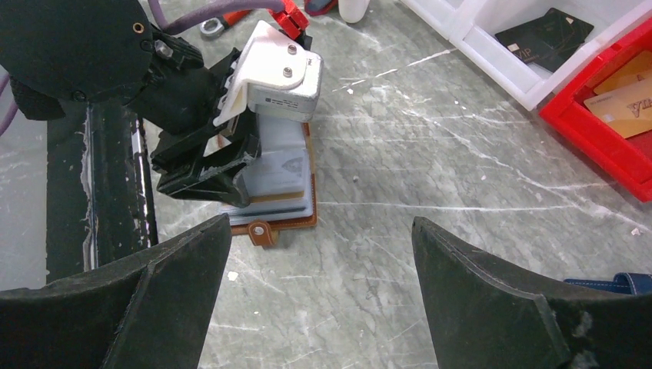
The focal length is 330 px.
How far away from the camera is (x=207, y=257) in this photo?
0.404 feet

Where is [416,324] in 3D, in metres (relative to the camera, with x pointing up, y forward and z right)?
(-0.128, 0.301, 0.076)

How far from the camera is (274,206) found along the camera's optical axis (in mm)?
333

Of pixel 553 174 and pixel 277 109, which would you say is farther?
pixel 553 174

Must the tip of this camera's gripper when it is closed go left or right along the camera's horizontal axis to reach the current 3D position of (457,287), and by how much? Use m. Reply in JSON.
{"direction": "right", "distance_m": 0.042}

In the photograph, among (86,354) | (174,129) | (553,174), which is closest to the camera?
(86,354)

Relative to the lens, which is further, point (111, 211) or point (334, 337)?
point (111, 211)

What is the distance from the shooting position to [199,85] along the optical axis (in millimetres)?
230

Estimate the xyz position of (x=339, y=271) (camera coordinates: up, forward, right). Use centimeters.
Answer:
(-8.6, 32.5, 0.7)

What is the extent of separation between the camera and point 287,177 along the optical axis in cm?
34.1

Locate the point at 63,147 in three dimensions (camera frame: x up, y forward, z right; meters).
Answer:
(0.044, 0.411, -0.335)

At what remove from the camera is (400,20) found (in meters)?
0.43

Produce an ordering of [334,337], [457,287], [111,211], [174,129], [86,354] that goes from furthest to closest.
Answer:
1. [111,211]
2. [334,337]
3. [174,129]
4. [457,287]
5. [86,354]

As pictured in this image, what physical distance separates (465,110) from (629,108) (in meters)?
0.16

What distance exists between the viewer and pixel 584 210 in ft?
1.05

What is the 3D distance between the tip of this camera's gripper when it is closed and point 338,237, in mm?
192

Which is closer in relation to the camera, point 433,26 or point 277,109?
point 277,109

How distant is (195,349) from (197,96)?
17.1 centimetres

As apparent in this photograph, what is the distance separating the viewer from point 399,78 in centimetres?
39.6

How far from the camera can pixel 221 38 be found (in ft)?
1.48

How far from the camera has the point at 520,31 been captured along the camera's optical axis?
395 mm

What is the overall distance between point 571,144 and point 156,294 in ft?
1.30

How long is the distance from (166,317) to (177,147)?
0.578ft

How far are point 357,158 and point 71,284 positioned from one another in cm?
30.7

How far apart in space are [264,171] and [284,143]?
0.123 feet

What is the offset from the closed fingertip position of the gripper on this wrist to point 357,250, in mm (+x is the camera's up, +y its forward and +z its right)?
(-49, 181, 31)

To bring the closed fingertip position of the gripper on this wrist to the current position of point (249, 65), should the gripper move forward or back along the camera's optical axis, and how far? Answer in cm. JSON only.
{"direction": "forward", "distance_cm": 4.0}
